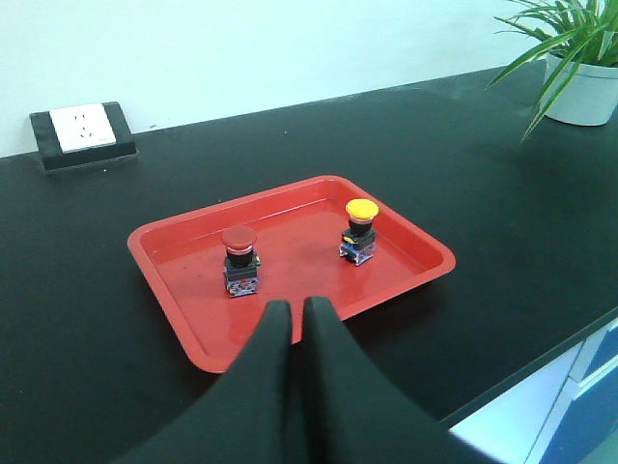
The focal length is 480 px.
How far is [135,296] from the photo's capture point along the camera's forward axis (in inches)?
21.05

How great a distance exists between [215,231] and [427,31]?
849mm

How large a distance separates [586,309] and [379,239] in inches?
9.79

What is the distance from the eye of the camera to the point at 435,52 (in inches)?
49.03

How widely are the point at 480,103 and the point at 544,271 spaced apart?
0.628 metres

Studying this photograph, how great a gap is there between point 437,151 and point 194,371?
626 mm

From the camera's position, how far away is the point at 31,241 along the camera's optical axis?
2.037 ft

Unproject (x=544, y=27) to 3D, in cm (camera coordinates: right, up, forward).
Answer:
(64.9, 49.0, 128.4)

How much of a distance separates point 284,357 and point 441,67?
4.330 feet

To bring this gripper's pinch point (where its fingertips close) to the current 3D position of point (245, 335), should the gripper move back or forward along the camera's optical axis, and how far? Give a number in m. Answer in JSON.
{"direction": "forward", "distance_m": 0.366}

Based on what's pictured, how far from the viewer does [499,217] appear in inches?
27.75

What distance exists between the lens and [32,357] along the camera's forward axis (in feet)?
1.515

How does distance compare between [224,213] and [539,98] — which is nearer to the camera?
[224,213]

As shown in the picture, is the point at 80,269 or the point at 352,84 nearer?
the point at 80,269

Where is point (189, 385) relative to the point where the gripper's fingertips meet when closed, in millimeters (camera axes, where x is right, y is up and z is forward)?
(-101, -128, 317)

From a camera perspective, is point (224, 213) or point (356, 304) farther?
point (224, 213)

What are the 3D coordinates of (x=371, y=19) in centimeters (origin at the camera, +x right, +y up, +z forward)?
(16.1, 43.4, 108.8)

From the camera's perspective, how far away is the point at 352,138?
0.933 metres

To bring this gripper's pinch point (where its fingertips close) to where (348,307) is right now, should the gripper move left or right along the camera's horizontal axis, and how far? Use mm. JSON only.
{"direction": "right", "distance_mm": 49}

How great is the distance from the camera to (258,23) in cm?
94.6

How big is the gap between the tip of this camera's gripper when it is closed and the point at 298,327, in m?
0.388

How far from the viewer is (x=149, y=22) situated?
0.837 metres

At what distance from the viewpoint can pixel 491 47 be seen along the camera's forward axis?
135.5 centimetres

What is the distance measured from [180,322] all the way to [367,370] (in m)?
0.402

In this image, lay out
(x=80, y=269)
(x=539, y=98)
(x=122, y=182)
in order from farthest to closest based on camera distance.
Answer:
1. (x=539, y=98)
2. (x=122, y=182)
3. (x=80, y=269)

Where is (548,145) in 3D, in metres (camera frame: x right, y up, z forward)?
(0.479, 0.127, 0.929)

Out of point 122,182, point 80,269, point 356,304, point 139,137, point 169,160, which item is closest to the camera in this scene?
point 356,304
